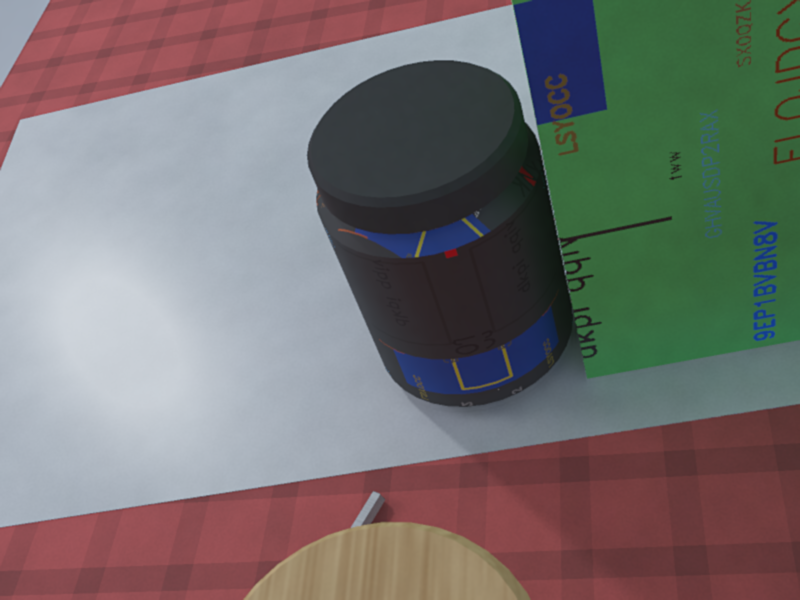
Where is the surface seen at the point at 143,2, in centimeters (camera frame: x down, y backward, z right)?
(-18.5, -62.4, -16.0)

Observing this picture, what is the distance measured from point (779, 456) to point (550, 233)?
0.328 feet

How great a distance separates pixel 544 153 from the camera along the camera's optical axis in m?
0.276

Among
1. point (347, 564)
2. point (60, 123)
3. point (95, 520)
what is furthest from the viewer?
point (60, 123)

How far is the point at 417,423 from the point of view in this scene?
35.7 cm

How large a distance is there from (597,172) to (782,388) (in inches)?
4.21

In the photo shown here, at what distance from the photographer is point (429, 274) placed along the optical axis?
299 mm

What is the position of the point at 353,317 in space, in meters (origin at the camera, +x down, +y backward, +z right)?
(0.007, -0.400, -0.019)

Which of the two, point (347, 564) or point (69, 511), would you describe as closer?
point (347, 564)

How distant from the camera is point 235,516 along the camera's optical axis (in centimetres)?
35.1

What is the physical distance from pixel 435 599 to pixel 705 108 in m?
0.162

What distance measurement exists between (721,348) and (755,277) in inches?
1.37

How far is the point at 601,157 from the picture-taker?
0.910 feet

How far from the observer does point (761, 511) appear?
0.995 ft

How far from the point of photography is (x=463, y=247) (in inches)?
11.54

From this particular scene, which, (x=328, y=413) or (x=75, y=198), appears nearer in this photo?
(x=328, y=413)

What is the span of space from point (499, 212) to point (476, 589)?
0.153 meters

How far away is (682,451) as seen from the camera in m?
0.324

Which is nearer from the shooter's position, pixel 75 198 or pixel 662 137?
pixel 662 137

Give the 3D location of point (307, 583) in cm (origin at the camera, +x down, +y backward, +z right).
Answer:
(4.8, -17.0, -1.6)

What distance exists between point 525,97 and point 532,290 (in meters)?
0.170

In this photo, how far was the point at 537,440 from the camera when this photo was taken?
340 millimetres

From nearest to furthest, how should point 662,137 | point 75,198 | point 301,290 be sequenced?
1. point 662,137
2. point 301,290
3. point 75,198
